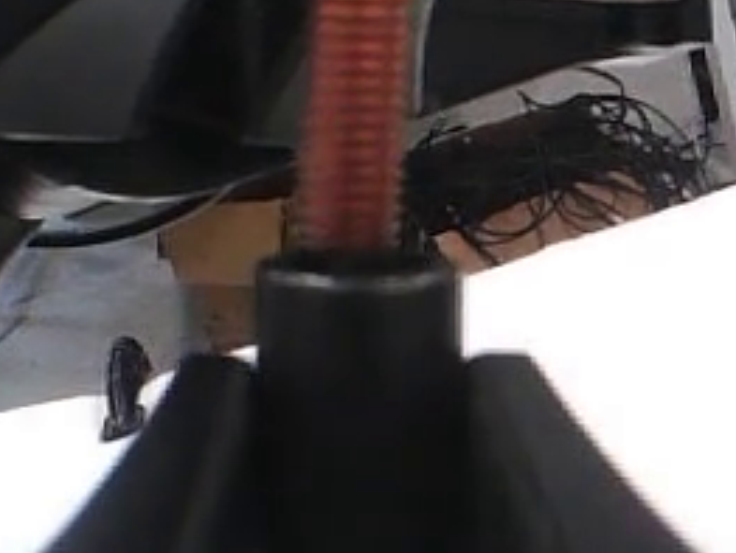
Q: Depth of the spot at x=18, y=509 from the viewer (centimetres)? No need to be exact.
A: 66 centimetres
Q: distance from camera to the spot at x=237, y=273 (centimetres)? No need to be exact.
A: 211 centimetres
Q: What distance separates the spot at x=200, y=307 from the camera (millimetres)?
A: 2199 millimetres
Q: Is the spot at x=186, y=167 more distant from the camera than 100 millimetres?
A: yep
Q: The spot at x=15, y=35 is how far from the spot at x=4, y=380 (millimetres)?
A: 2305 millimetres
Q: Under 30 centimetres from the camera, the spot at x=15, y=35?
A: yep
